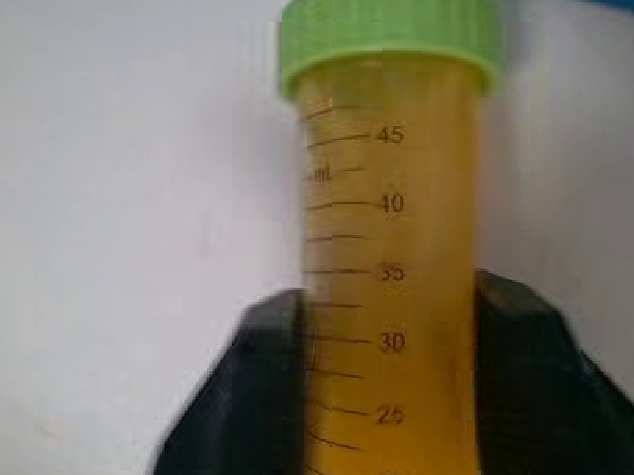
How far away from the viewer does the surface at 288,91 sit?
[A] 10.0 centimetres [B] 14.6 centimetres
A
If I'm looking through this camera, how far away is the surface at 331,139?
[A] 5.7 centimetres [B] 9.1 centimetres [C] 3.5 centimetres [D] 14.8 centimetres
B
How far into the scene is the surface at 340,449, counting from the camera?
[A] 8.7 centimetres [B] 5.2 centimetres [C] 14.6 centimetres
A
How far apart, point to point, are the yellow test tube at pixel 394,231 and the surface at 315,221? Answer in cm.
1.3 centimetres
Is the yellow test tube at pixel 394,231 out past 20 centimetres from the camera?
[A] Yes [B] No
B
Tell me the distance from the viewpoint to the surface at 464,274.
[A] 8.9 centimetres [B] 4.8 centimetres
A
